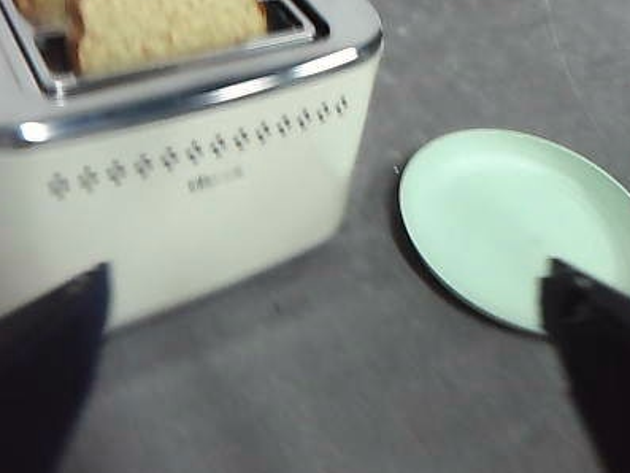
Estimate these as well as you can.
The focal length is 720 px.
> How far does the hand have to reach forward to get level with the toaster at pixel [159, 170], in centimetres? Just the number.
22.0
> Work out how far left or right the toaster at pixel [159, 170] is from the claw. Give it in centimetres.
8.5 left
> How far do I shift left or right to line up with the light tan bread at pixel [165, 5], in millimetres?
82 left
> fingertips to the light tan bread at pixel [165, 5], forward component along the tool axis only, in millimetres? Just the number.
246
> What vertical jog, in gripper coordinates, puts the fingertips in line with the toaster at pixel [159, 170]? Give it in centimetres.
7.0 down
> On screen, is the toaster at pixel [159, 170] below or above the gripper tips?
above
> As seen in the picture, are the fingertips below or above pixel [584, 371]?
above
